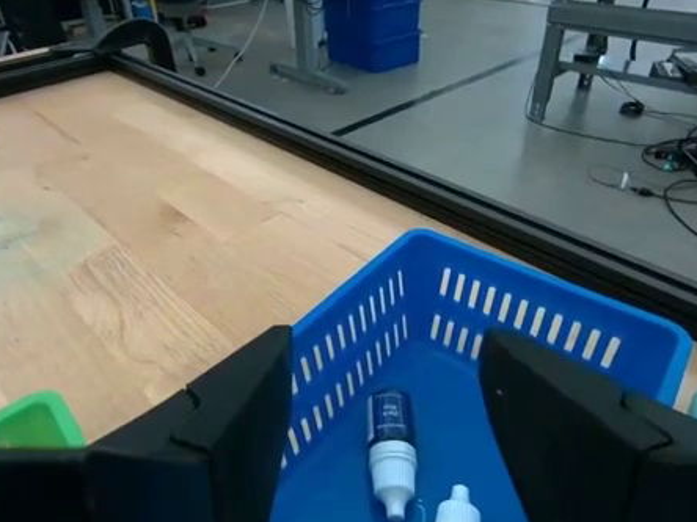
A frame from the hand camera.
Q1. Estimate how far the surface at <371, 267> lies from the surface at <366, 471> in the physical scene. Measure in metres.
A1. 0.079m

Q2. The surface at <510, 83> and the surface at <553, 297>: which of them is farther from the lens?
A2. I think the surface at <510, 83>.

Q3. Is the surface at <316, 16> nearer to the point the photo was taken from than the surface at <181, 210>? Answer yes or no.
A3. No

